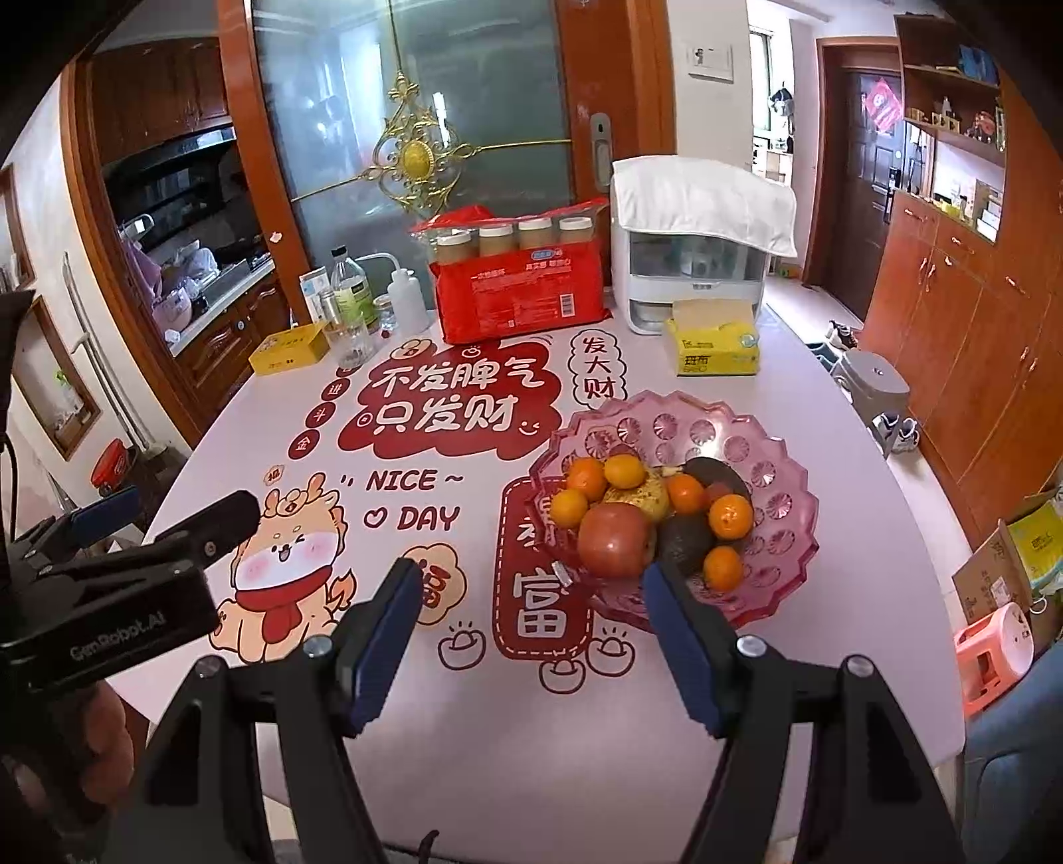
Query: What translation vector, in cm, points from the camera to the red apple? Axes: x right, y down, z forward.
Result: (6.2, 6.6, 30.0)
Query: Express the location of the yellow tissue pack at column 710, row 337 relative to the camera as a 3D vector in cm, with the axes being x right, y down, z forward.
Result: (25.7, -17.4, 53.0)
